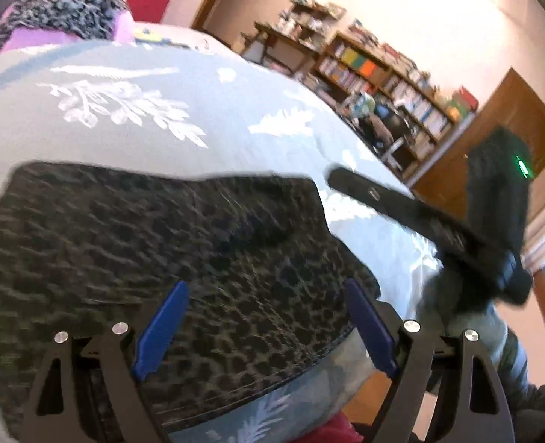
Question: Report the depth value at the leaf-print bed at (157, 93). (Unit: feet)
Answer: 1.1

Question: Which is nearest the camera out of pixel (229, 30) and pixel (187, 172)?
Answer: pixel (187, 172)

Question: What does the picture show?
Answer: A gripper with blue pads is in front of a dark patterned cloth lying on a bed with a leaf-print cover.

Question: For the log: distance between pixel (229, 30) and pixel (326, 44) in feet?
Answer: 8.1

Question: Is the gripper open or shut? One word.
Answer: Open

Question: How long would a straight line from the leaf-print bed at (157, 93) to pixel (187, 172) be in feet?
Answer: 0.7

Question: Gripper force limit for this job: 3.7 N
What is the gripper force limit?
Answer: The gripper force limit is 3.7 N.

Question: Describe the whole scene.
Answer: A dark mottled cloth lies on a bed with a pale blue-grey cover printed with white leaves, and a black gripper with blue pads is in the foreground. Another black device reaches in from the right. Behind the bed are shelves filled with books and other items, next to a brown door.

